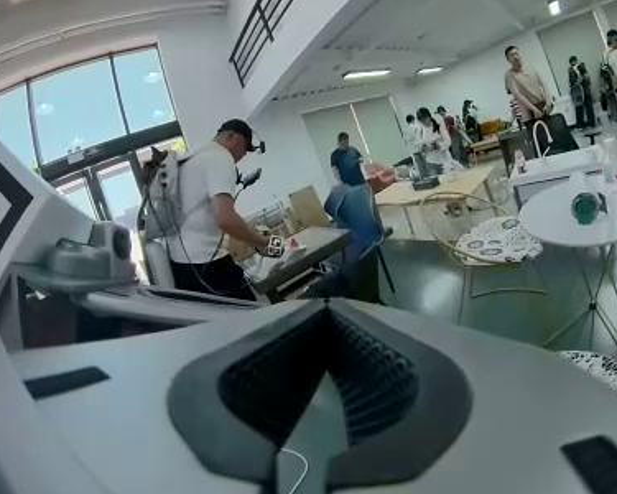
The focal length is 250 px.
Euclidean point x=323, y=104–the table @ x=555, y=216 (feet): 17
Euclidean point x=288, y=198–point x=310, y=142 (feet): 4
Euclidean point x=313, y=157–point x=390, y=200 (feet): 10
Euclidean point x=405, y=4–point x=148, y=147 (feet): 15
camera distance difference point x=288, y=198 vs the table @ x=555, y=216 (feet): 14
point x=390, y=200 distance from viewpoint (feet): 8
